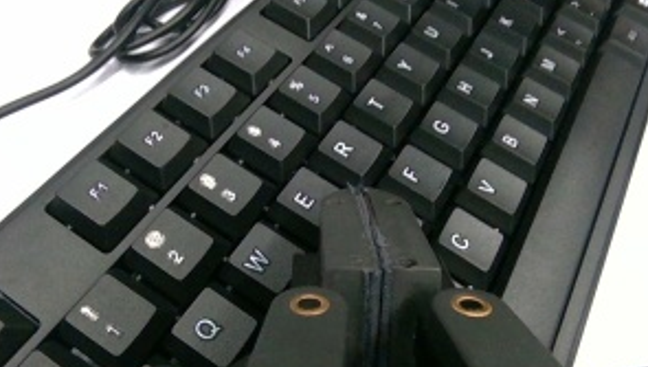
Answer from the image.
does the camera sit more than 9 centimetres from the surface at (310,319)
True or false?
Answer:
false
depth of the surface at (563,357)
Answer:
10.9 centimetres
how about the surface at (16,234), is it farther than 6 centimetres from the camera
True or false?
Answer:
true
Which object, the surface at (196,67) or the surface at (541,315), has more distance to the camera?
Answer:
the surface at (196,67)
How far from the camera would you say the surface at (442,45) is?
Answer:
15.4 centimetres
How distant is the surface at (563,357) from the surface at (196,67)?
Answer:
12.1 centimetres
